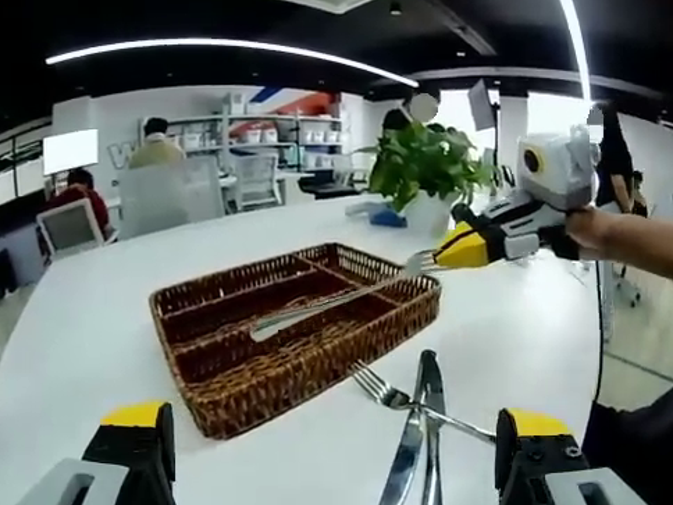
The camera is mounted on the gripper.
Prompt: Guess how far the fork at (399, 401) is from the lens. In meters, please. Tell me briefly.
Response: 0.25 metres, roughly.

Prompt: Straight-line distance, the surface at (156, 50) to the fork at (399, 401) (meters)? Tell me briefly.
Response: Close to 4.73 metres.

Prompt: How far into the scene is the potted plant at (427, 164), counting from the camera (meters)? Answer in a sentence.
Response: The camera is 0.72 metres from the potted plant at (427, 164).

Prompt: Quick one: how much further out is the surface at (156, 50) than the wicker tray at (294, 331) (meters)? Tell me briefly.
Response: About 2.46 metres further away.

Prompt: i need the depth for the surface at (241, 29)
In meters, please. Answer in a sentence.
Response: The camera is 2.77 metres from the surface at (241, 29).

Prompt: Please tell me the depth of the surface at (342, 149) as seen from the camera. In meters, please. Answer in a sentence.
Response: The depth is 5.55 metres.

